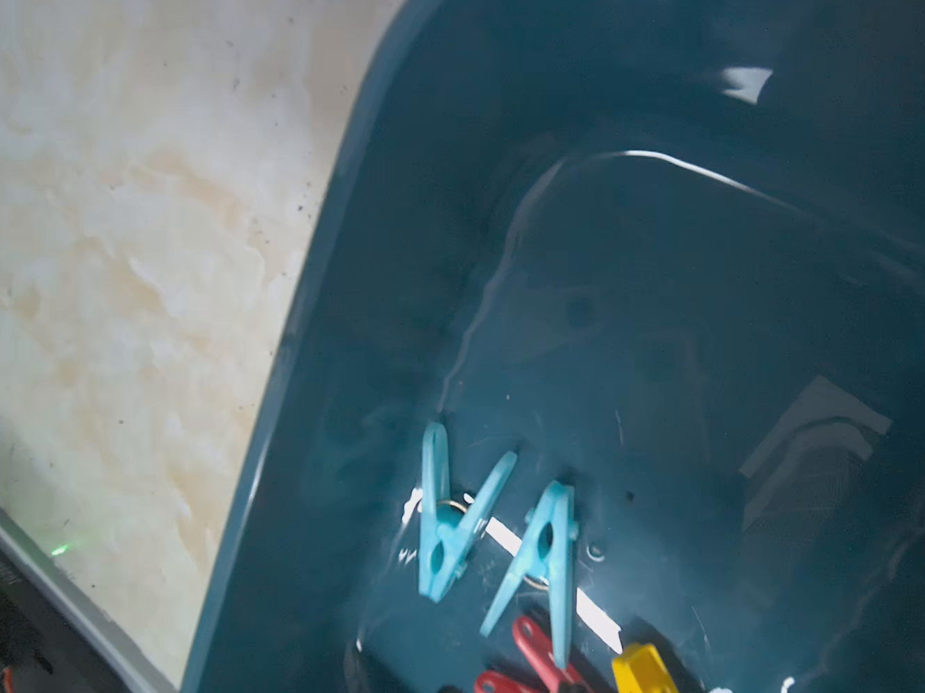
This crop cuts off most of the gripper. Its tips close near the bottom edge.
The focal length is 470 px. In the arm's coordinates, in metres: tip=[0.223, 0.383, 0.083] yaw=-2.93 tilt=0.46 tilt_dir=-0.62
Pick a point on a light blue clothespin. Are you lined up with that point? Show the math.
Light blue clothespin: at (539, 562)
Going straight down, the gripper lands at: (573, 569)
Error right in the image ≈ -0.010 m
Error up in the image ≈ 0.000 m
Image right, in the arm's axes = (cos(yaw), sin(yaw)) = (cos(-2.93), sin(-2.93)) = (-0.978, -0.210)
Image up, in the arm's axes = (-sin(yaw), cos(yaw)) = (0.210, -0.978)
Move = error right · image right + error up · image up = -0.010 · (-0.978, -0.210) + 0.000 · (0.210, -0.978) = (0.010, 0.002) m
Target = tip + move = (0.223, 0.383) + (0.010, 0.002) = (0.233, 0.385) m
Distance to move = √(0.010² + 0.002²) = 0.010 m
Lined up (within 0.02 m)? 0.010 < 0.02, so yes
